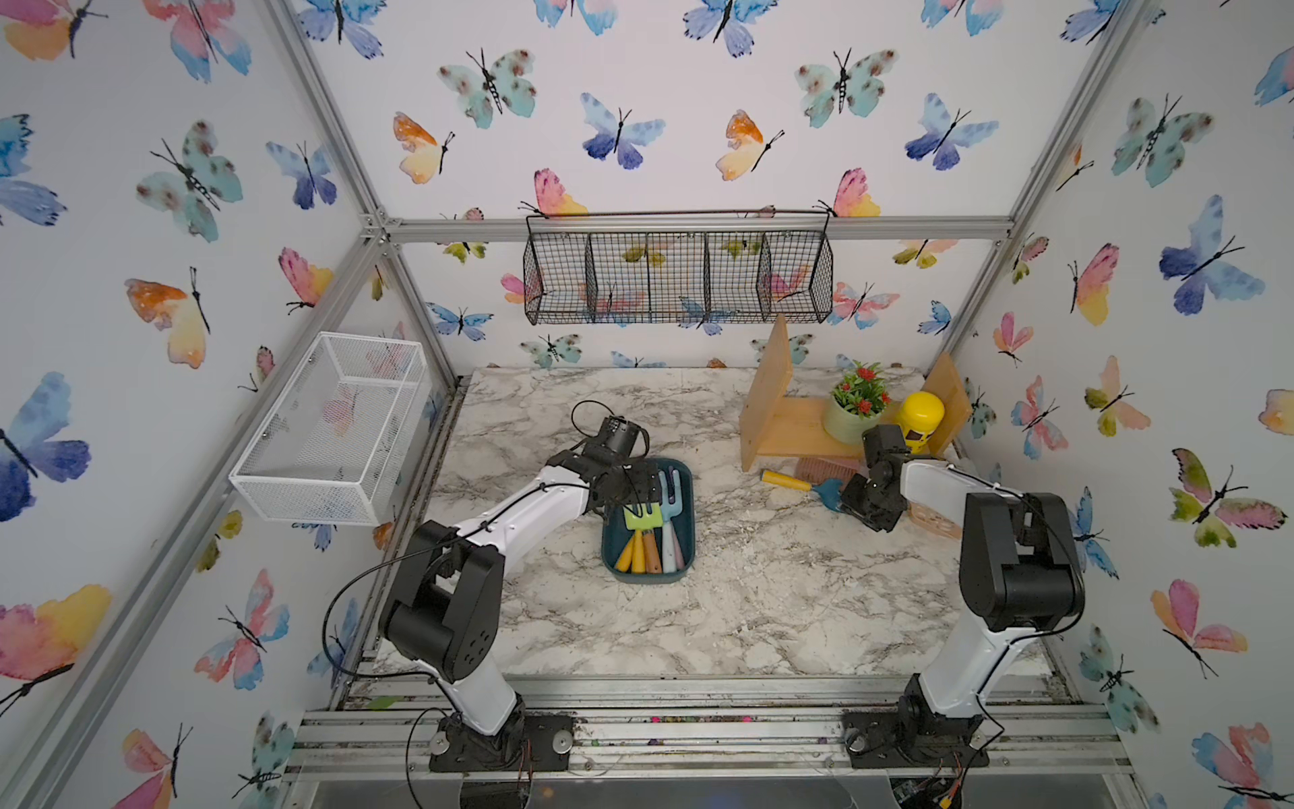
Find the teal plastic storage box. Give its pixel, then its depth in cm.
(615, 533), 95.8 cm
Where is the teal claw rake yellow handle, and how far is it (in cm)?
(638, 541), 92.0 cm
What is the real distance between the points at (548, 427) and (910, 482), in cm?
74.7
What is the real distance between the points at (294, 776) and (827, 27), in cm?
132.9
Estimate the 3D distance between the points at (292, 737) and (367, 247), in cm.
79.5
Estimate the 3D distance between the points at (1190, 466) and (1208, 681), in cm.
26.3
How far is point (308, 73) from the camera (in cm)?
74.9
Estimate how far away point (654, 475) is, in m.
0.84
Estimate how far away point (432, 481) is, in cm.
108.0
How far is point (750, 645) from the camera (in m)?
0.85
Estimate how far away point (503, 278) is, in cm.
106.1
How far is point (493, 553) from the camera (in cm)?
48.3
